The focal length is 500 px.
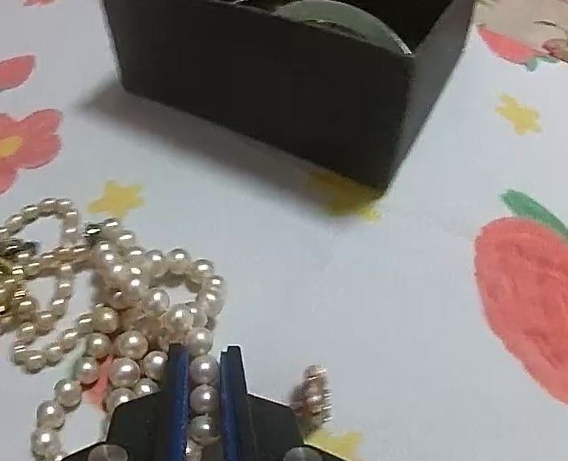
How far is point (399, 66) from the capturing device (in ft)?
0.441

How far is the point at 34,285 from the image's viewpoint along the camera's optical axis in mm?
145

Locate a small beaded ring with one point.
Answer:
(315, 394)

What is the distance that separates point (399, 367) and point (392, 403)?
1.1cm

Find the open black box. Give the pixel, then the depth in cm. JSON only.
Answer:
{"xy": [287, 78], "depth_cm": 15.9}

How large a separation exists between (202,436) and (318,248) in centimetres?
7.1

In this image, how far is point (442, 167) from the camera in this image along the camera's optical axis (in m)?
0.186

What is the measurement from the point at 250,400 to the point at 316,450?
0.068ft

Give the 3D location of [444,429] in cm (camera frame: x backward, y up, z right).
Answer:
(-12.3, -5.3, 4.5)

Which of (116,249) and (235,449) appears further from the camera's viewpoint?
(116,249)

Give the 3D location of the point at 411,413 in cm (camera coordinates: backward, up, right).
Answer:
(-12.6, -4.9, 3.6)

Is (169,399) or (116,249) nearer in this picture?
(169,399)

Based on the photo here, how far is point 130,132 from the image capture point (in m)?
0.193

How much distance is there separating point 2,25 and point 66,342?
0.805 ft

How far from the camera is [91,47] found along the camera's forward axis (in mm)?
239

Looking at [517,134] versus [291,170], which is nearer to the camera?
[291,170]

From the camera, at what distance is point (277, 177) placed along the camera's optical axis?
0.179m

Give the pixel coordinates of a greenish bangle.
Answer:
(335,18)

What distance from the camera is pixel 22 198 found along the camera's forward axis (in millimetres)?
169

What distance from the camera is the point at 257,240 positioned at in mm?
161
